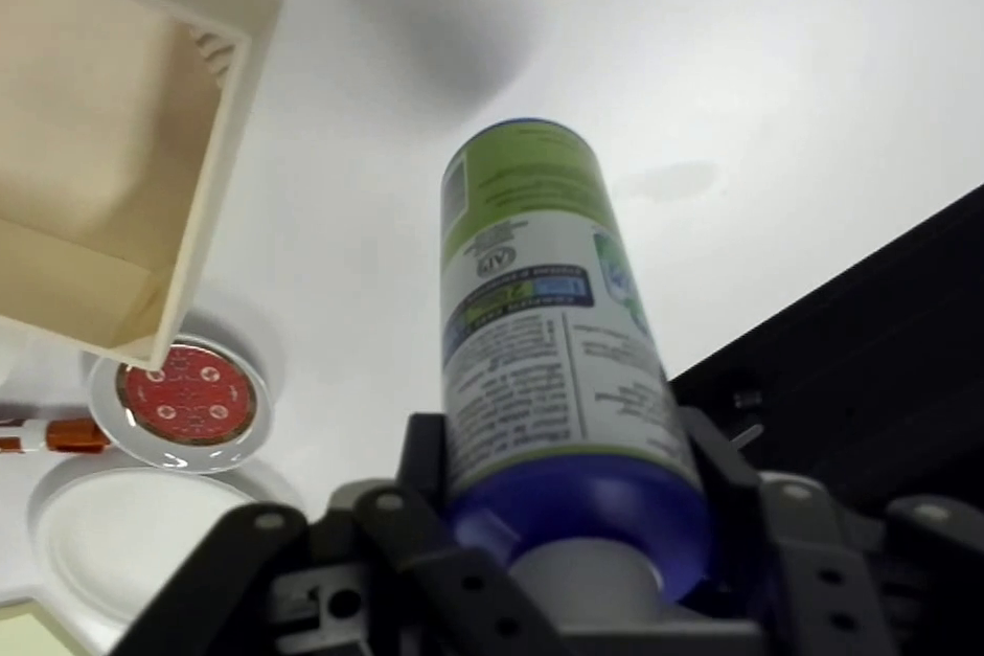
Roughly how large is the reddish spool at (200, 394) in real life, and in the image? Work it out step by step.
Physical span ~ 6.5 cm
Endpoints: (118, 394), (255, 394)
Span in the image = 255 - 118 = 137 px
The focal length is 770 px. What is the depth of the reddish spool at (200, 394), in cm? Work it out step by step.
Depth = focal length * physical span / span in the image = 770 * 6.5 / 137 = 36.5 cm
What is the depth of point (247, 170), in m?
0.299
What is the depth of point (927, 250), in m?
1.121
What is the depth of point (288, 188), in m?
0.304
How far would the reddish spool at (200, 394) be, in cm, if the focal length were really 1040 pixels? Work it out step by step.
Depth = focal length * physical span / span in the image = 1040 * 6.5 / 137 = 49.3 cm
